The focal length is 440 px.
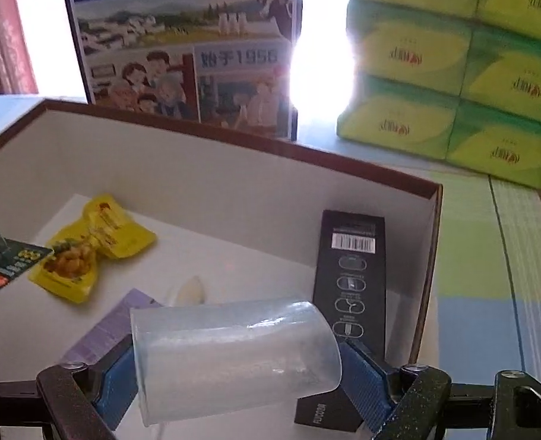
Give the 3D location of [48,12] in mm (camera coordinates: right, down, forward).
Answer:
(-734, -712, 1249)

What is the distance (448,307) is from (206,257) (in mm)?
208

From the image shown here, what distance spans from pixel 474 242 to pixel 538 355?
12.9cm

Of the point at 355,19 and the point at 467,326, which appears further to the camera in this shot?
the point at 355,19

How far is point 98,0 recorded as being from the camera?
0.354 meters

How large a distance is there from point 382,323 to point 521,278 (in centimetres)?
21.1

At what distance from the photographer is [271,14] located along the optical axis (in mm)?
391

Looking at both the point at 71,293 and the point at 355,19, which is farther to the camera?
the point at 355,19

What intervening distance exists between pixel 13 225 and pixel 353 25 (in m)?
0.385

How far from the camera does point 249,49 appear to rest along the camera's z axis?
1.358 feet

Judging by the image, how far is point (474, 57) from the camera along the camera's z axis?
0.392 meters

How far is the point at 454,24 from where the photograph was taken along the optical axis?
0.380 meters

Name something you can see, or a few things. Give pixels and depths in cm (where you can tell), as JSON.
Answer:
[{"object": "box", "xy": [432, 245], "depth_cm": 23.7}, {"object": "clear plastic cup", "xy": [239, 358]}]

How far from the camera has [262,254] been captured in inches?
14.92

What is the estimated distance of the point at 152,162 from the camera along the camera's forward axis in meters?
0.359

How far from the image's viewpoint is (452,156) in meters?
0.466

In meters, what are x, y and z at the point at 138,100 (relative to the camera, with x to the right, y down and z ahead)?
(-0.136, -0.125, 0.438)

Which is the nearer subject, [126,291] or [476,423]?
[476,423]
